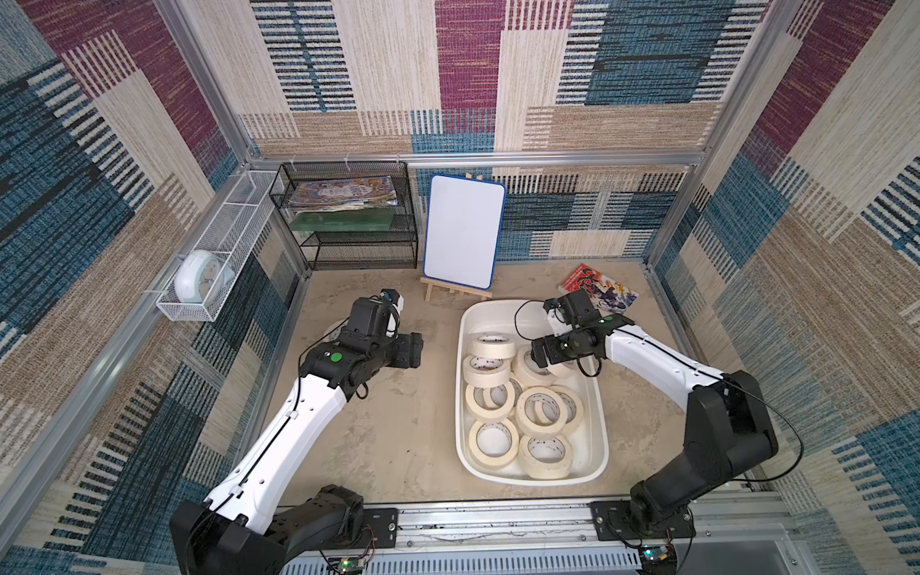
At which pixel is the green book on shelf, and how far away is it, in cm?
(381, 219), 102.0 cm
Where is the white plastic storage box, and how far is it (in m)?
(517, 420), 0.838 m
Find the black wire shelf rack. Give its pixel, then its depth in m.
(343, 216), 1.021 m
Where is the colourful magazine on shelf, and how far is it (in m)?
(333, 192), 0.870 m
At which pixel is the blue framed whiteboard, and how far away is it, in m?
(467, 215), 0.970 m
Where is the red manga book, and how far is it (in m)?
(611, 297), 1.121 m
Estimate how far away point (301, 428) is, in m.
0.453
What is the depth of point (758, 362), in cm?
82.9
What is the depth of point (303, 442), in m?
0.453
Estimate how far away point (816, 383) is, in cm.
68.9
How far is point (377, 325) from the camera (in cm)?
58.7
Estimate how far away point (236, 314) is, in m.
0.911
